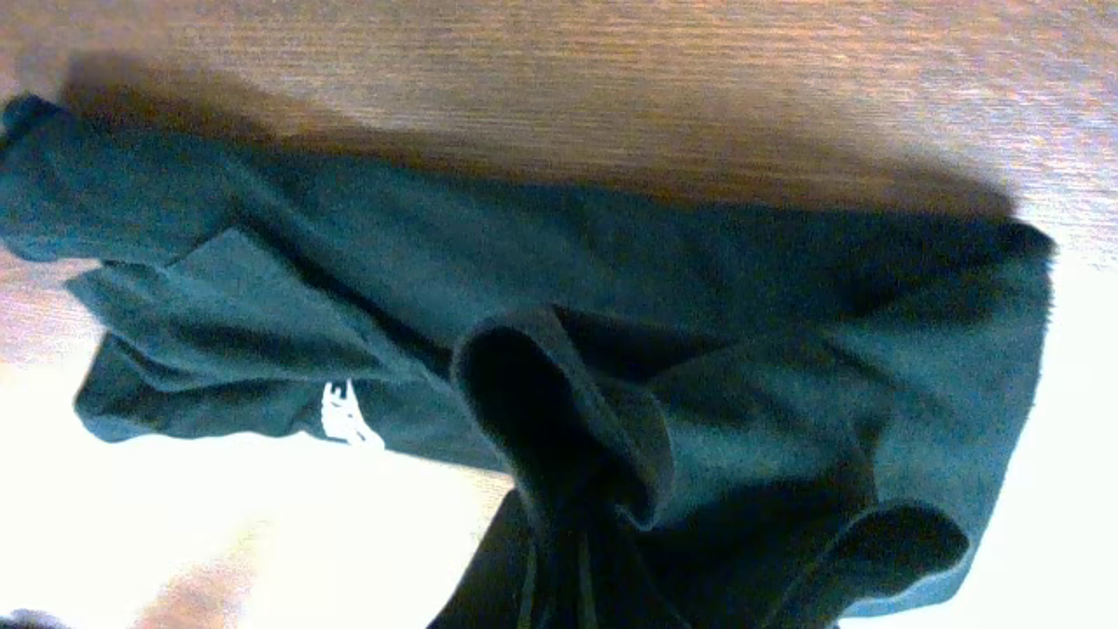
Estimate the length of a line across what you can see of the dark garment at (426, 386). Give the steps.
Actual span ≈ 35.1 cm
Edges: (102, 346), (1007, 458)
Apparent span = sqrt((1007 - 102)^2 + (458 - 346)^2) = 912 px
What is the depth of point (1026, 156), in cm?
15.4
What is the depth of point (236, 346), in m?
0.233
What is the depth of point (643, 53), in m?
0.170
